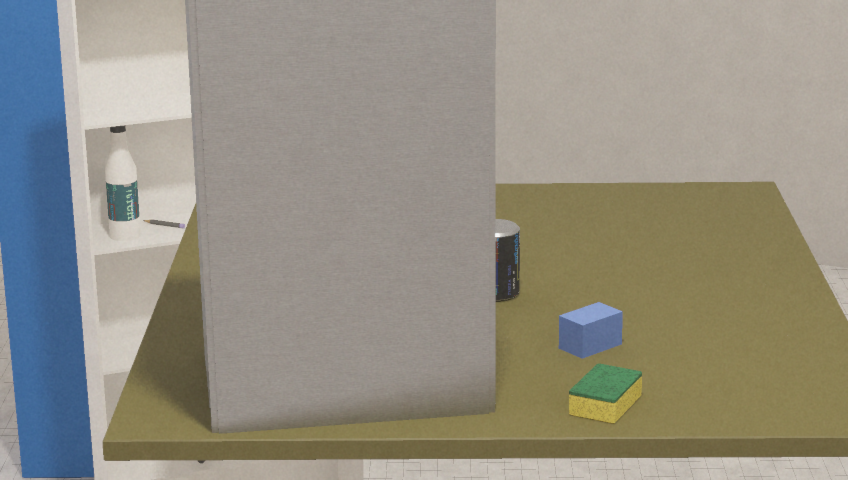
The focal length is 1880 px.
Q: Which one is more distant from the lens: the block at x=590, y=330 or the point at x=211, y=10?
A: The block at x=590, y=330
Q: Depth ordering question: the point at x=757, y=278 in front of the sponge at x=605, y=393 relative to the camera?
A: No
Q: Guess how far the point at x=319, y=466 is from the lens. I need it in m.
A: 4.10 meters
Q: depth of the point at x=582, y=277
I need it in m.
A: 2.94 meters
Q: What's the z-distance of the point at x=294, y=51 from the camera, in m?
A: 2.27 meters
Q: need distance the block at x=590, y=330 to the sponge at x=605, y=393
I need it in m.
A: 0.21 meters
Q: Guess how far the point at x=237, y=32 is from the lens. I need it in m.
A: 2.25 meters
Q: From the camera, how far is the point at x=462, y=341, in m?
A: 2.43 meters
